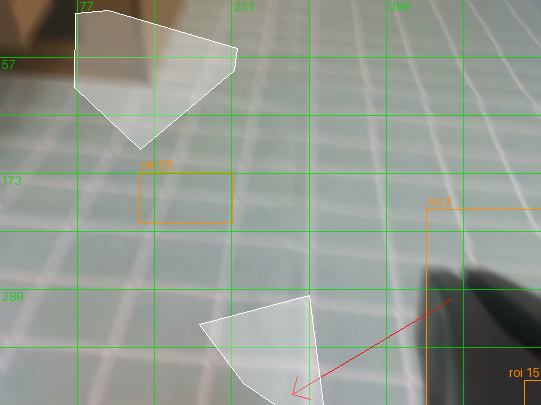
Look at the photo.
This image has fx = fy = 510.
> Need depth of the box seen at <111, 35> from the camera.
41.2 cm
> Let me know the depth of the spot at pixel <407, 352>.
25.7 cm
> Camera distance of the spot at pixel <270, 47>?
50.9 cm
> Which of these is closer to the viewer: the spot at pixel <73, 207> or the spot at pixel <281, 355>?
the spot at pixel <281, 355>
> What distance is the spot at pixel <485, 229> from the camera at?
32.7 cm
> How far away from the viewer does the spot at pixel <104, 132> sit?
38.6 cm
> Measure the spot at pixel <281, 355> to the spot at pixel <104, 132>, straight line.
22.7 cm
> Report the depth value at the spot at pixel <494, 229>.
32.7 cm
